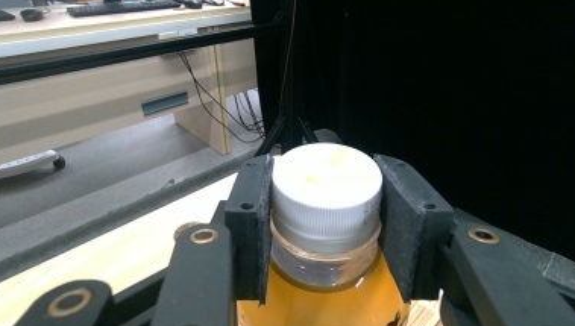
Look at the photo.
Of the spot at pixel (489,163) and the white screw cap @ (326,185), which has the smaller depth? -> The white screw cap @ (326,185)
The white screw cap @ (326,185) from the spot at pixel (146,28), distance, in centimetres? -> 138.4 centimetres
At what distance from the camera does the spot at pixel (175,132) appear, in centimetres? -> 205.2 centimetres
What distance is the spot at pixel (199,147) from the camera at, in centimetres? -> 188.6 centimetres
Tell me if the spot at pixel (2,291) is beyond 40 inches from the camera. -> No
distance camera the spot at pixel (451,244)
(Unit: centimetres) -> 7.0 centimetres
